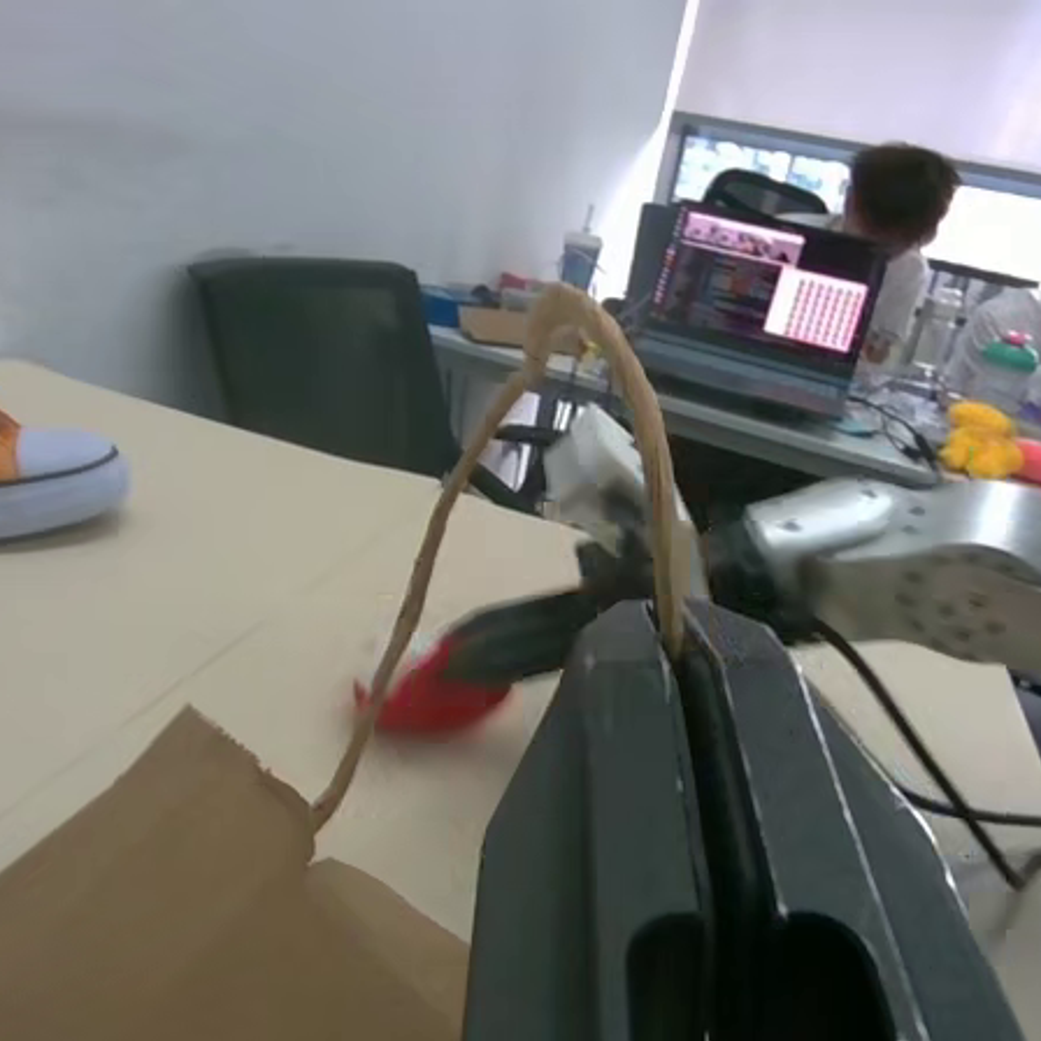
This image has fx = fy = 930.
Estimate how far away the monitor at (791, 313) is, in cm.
138.0
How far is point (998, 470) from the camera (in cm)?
116.4
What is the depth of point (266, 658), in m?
0.473
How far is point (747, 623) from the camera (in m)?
0.085
